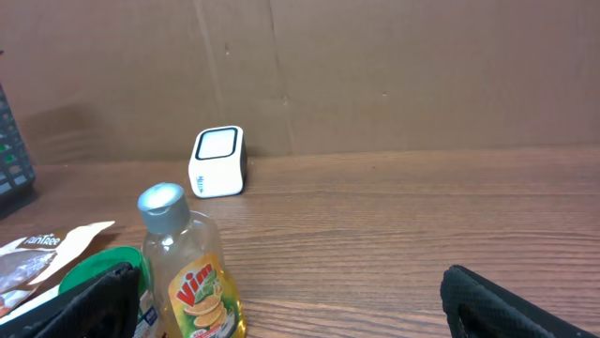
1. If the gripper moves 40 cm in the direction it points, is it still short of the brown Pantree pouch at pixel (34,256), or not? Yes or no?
No.
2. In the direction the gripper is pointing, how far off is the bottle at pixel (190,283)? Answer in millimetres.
97 mm.
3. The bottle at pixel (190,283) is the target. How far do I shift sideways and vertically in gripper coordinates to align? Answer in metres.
0.080 m to the left, 0.101 m down.
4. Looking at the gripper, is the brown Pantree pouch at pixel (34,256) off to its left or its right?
Left.
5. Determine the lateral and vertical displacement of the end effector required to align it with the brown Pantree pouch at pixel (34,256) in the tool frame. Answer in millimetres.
335 mm to the left, 190 mm down.
